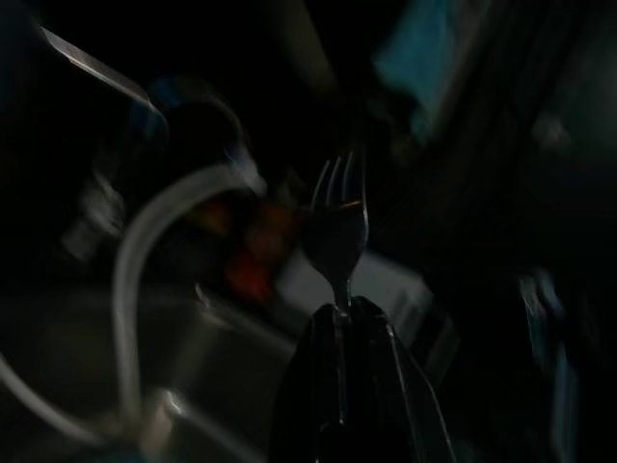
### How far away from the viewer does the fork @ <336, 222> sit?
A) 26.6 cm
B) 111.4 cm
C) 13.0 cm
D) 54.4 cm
C)

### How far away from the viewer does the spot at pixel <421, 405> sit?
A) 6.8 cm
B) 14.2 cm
A)

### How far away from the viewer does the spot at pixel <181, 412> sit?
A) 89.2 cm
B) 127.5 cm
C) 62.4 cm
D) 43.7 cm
C)

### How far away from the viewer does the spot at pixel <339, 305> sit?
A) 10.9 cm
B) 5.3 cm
A)

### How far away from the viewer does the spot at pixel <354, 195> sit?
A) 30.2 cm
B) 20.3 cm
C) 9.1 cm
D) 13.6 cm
D)

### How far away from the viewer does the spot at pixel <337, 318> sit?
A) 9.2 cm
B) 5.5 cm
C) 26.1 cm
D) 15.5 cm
A)

